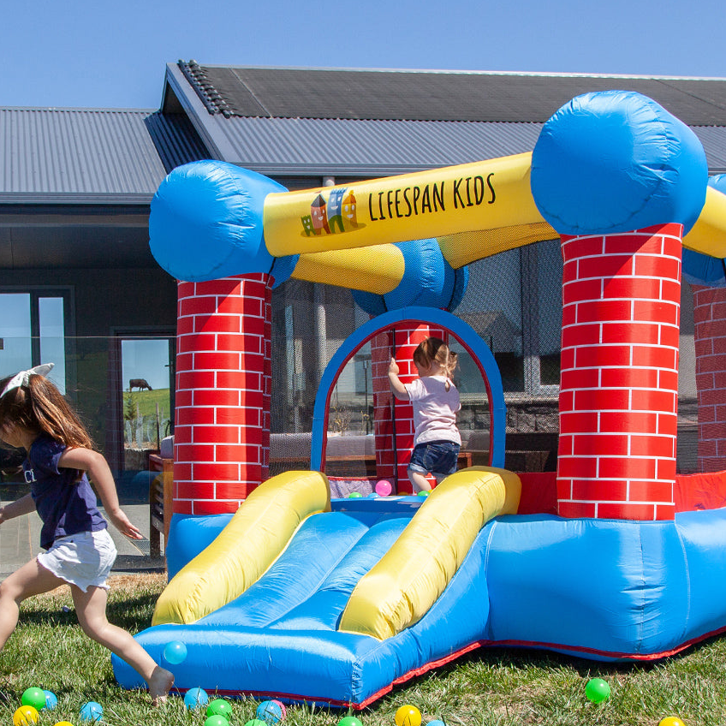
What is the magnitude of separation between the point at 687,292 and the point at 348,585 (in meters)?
3.73

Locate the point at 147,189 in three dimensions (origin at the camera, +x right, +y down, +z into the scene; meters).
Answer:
(-2.48, -2.00, 11.87)

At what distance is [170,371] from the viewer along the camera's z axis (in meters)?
9.53

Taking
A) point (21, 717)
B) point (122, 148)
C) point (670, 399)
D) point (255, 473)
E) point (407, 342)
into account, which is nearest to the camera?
point (21, 717)

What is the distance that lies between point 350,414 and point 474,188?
2639 millimetres

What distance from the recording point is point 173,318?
54.6 ft

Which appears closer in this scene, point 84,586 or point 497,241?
point 84,586

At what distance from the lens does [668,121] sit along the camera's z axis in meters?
4.73

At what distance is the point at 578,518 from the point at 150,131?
12.4 m

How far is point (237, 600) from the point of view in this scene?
4616 millimetres

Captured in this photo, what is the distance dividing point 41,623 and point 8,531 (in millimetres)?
2674

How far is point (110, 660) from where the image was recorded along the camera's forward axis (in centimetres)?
487

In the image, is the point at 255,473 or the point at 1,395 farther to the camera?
the point at 255,473

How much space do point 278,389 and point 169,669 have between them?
11.5ft

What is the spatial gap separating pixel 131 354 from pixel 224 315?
11.2 ft

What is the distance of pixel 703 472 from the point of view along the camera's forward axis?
20.8 ft

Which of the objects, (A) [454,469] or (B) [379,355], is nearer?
(A) [454,469]

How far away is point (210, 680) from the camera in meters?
4.12

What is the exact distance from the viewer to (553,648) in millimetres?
4759

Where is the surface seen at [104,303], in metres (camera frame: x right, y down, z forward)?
(-4.09, -0.94, 16.22)

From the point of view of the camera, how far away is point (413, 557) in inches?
176

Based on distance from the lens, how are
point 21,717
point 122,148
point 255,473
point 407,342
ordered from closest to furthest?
point 21,717, point 255,473, point 407,342, point 122,148

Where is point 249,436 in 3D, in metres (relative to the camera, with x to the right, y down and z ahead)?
(-0.65, 0.42, 5.84)
